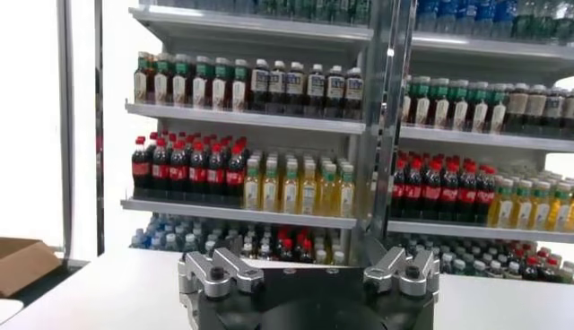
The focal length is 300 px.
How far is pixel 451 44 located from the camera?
1.079 m

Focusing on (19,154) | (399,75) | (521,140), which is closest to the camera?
(399,75)

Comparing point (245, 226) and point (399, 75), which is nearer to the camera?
point (399, 75)

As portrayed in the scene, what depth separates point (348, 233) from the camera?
55.94 inches

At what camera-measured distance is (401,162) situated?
44.43 inches

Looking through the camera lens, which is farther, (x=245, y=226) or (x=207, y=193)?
(x=245, y=226)

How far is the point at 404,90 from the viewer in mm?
946

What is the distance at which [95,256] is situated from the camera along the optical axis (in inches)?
73.23

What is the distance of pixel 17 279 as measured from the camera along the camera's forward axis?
154.1cm

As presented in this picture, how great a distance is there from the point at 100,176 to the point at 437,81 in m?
1.284

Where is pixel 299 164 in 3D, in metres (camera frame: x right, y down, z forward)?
(0.050, -0.022, 1.246)

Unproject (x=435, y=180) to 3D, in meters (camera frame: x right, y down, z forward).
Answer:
(0.571, 0.041, 1.133)

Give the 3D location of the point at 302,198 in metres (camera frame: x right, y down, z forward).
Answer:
(0.059, 0.109, 1.130)

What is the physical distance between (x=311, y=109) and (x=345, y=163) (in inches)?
9.90

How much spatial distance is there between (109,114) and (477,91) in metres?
1.844

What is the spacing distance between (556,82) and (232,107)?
1.662 metres

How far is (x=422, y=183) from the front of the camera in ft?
3.783

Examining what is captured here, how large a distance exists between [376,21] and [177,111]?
0.815 metres

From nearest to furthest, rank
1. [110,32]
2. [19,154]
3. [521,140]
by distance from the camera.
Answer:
[521,140] < [110,32] < [19,154]

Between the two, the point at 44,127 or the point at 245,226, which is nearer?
the point at 245,226

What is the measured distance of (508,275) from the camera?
1.158 meters

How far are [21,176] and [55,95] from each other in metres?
0.550

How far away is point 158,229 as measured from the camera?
129.4cm
